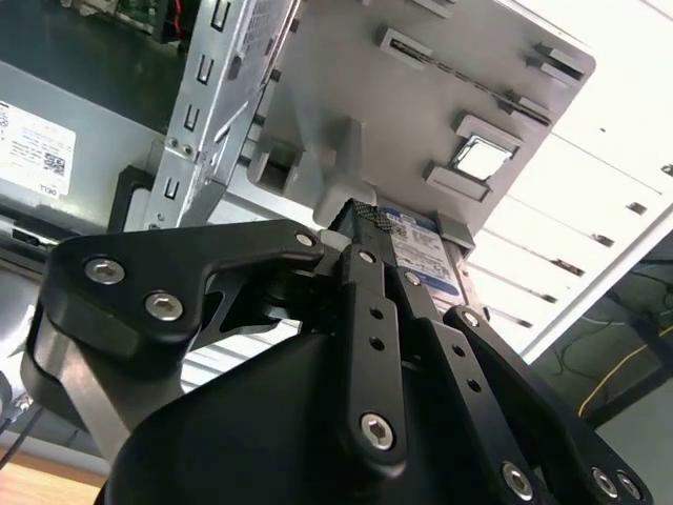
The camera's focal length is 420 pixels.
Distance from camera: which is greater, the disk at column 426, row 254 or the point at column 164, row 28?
That's the disk at column 426, row 254.
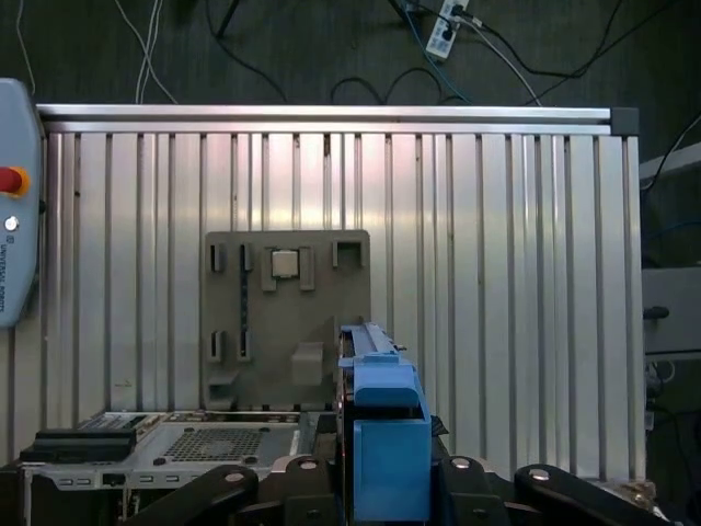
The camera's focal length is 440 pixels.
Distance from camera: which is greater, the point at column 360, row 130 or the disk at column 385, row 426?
That's the point at column 360, row 130.
